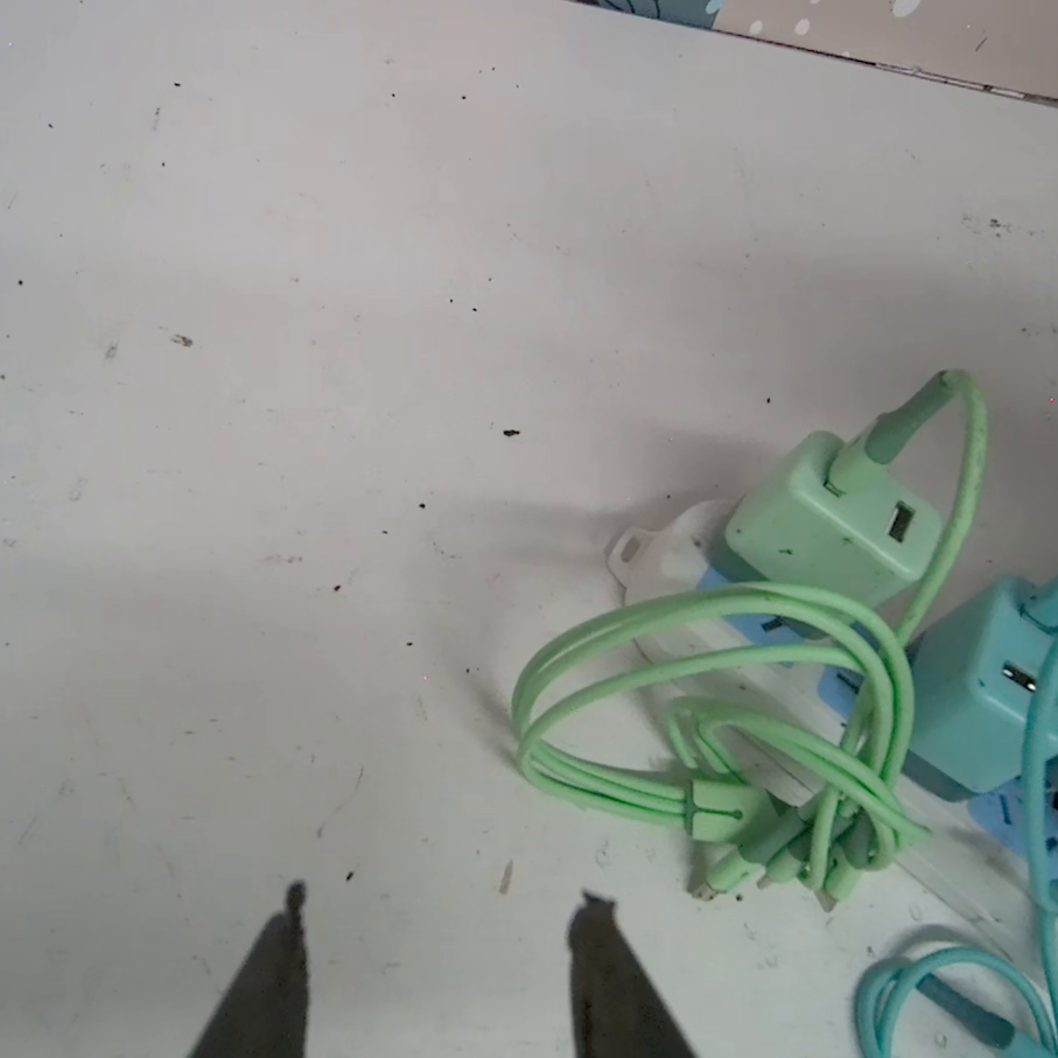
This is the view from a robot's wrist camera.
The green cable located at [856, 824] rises 9 centimeters from the table.
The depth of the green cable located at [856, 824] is 19 centimeters.
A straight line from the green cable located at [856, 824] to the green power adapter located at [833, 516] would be 7 centimeters long.
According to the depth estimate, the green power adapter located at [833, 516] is 20 centimeters from the camera.
